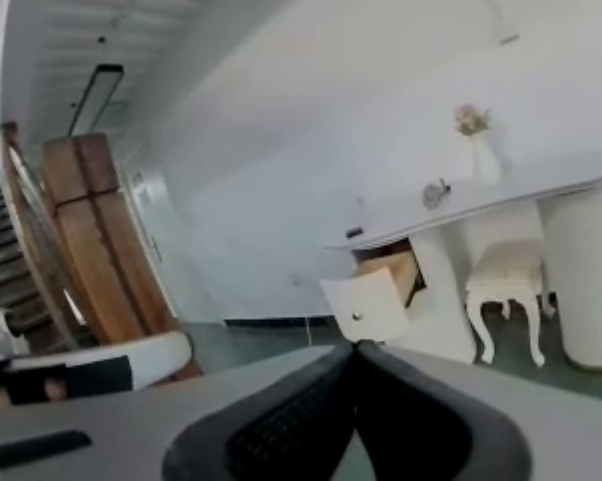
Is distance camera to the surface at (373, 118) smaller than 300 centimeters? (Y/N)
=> Y
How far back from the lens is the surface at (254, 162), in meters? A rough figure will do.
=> That's 2.05 meters.
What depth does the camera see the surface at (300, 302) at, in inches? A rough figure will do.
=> I'd say 90 inches.
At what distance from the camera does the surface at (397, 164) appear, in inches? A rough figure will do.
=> It's 56 inches away.
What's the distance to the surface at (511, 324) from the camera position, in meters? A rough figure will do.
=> About 1.25 meters from the camera.
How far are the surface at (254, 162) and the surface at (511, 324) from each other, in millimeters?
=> Just about 1837 millimeters.
